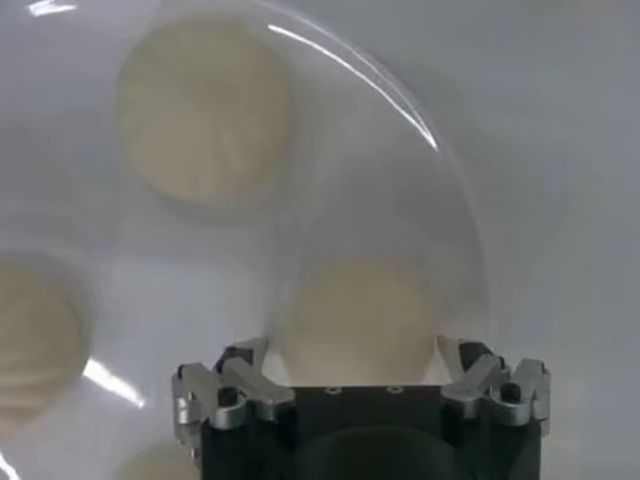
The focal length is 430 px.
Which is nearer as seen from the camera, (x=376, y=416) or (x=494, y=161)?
(x=376, y=416)

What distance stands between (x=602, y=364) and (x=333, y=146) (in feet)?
0.722

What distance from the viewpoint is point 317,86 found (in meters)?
0.215

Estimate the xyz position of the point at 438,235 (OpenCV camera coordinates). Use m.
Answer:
(0.066, -0.003, 0.238)

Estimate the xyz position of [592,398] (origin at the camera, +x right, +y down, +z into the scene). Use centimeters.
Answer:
(17.4, 10.1, 26.4)

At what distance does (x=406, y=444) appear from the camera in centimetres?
13.1

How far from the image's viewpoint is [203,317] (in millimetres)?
249

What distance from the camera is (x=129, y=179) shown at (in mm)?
241

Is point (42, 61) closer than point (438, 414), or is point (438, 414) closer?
point (438, 414)

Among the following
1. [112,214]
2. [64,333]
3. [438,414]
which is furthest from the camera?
[112,214]

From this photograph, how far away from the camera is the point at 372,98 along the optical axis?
0.221m

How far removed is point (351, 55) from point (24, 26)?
0.164m

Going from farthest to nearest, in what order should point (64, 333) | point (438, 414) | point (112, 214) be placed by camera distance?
point (112, 214) > point (64, 333) > point (438, 414)

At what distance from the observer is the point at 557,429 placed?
0.261m

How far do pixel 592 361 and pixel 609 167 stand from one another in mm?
123

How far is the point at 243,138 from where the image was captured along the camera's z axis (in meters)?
0.212

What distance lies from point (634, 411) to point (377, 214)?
0.218m

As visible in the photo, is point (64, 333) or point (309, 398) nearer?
point (309, 398)

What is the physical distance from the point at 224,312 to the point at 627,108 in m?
0.280

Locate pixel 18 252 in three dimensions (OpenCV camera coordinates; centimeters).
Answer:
(-16.4, 0.7, 23.7)

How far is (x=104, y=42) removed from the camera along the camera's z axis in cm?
20.3

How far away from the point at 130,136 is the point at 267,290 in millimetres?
114

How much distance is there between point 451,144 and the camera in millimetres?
244
